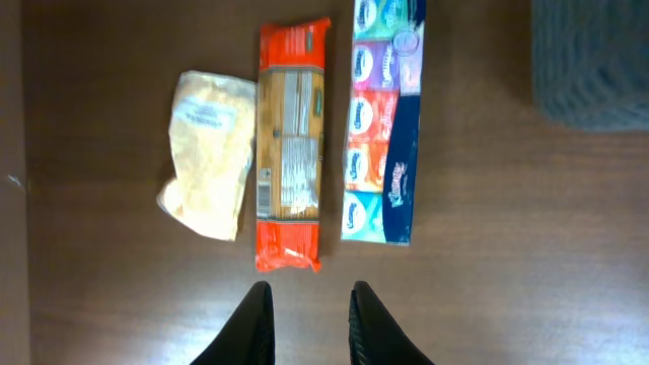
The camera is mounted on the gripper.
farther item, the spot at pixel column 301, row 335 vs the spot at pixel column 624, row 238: The spot at pixel column 301, row 335.
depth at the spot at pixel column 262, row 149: 40.8 cm.
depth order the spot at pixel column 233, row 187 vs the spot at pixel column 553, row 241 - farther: The spot at pixel column 233, row 187.
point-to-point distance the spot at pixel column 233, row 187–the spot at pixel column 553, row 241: 37.9 cm.
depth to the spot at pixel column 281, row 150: 39.1 cm.
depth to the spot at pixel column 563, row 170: 35.3 cm.
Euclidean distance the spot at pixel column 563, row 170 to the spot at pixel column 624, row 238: 9.1 cm.
